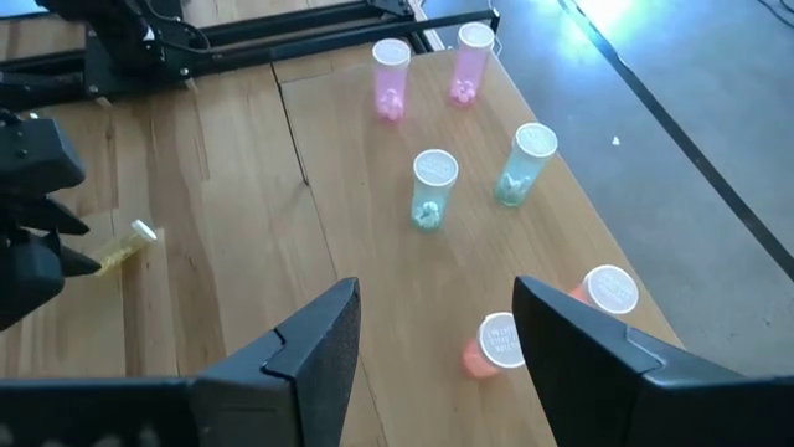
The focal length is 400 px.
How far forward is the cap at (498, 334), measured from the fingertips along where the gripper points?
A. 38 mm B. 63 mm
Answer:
B
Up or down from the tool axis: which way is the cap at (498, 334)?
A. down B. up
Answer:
A
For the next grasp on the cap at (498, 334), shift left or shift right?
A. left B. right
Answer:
B
